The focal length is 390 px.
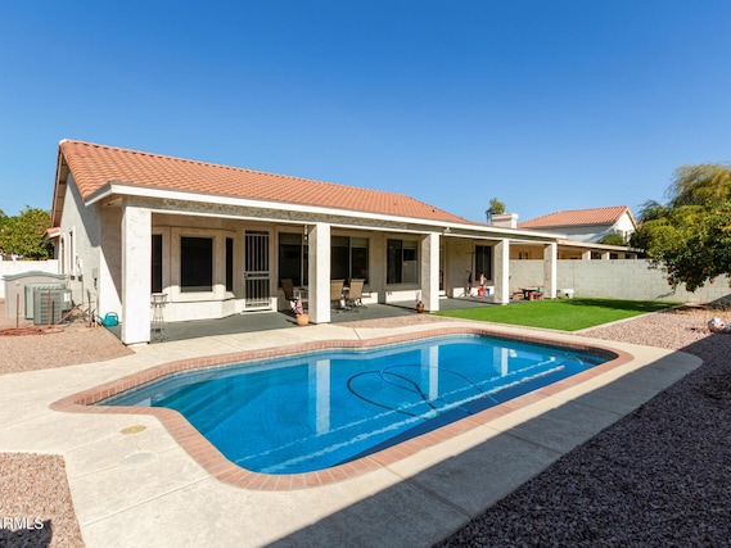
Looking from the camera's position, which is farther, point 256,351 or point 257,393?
point 256,351

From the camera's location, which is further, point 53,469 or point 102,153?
point 102,153

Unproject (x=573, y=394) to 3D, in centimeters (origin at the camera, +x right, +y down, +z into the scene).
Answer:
(322, 187, 602)

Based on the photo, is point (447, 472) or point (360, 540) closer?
point (360, 540)

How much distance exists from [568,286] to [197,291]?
2083 cm

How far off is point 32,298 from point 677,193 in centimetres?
4578

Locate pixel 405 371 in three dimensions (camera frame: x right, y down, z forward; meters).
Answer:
(0.89, 2.17, 8.63)

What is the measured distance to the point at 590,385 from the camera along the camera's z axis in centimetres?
644

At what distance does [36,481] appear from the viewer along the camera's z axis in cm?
343

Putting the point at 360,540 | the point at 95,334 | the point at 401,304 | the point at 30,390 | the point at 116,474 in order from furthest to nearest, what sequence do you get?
the point at 401,304 → the point at 95,334 → the point at 30,390 → the point at 116,474 → the point at 360,540

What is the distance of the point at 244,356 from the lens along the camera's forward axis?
829 centimetres

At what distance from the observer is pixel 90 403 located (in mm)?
5754

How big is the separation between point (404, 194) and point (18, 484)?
2429 cm

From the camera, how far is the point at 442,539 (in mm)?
2720

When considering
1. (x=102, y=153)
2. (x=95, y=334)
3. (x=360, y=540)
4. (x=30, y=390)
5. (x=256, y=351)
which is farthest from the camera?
(x=102, y=153)

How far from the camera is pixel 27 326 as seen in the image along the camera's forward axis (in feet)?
37.3

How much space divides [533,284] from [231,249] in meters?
18.8

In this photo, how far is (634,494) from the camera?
335 cm

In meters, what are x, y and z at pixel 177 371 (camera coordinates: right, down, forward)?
(-3.57, 1.86, 7.38)

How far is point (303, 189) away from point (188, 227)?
615cm

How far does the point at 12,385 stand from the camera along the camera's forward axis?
20.1 ft

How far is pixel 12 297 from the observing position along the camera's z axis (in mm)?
13043

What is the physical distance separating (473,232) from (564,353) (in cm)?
880
